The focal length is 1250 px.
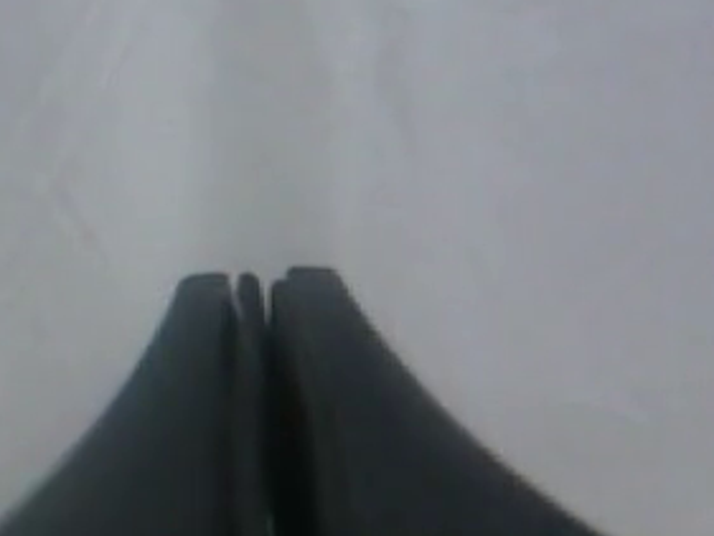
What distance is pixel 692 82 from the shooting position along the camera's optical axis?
0.876 m

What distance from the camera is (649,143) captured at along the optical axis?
87.5 cm

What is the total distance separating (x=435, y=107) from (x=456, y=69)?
28mm

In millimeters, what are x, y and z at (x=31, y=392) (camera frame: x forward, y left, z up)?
(728, 188, -72)

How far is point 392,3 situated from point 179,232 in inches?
7.59

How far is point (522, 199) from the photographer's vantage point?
33.20 inches

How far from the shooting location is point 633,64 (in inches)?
33.57

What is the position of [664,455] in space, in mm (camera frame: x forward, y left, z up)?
(949, -217, -130)

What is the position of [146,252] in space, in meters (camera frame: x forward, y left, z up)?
(0.736, 0.124, 0.008)

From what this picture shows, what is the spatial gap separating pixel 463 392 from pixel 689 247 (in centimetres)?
19.6

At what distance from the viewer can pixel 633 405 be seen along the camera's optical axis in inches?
36.46

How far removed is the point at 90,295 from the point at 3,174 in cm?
9.0

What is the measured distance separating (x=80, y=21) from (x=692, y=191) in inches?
17.84

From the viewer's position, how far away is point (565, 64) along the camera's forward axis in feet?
2.724

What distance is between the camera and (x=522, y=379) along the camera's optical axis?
88.0 centimetres

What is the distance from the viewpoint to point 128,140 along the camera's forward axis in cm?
71.3

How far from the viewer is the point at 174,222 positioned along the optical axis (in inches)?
29.07
